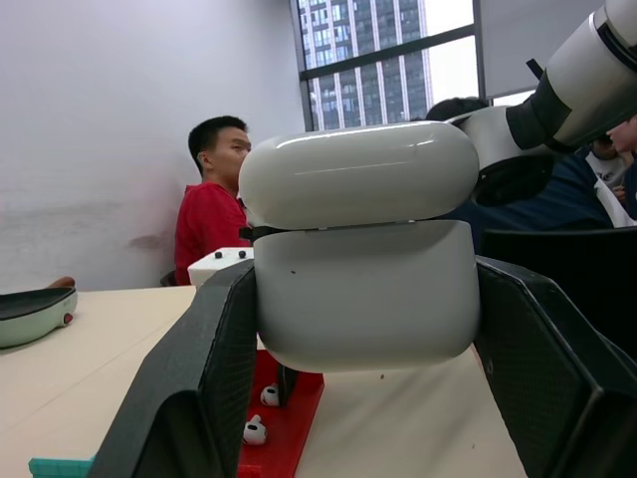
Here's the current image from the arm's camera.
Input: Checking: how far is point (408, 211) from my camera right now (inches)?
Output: Close to 3.2in.
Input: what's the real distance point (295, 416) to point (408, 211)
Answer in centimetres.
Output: Estimated: 25.7cm.
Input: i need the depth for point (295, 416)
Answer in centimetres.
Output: Approximately 29.5cm.
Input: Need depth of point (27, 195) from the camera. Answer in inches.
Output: I'd say 33.2in.
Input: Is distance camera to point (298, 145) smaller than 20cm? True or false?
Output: true
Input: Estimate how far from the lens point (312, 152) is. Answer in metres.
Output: Around 0.078m.
